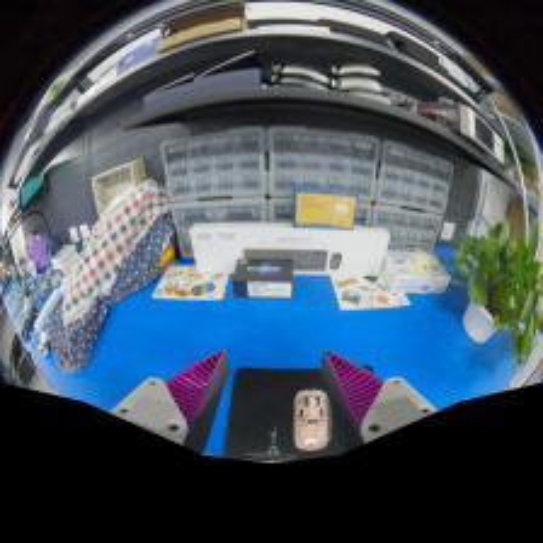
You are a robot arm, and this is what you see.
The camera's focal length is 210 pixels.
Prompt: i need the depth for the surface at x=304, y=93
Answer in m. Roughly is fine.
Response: 0.26m

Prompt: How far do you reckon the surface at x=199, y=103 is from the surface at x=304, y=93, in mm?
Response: 186mm

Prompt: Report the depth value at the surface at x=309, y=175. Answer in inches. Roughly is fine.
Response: 20in

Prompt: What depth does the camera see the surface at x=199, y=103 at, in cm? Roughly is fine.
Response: 27cm

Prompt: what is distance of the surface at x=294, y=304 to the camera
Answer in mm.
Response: 502mm

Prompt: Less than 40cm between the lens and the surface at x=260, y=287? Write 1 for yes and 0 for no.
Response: 0

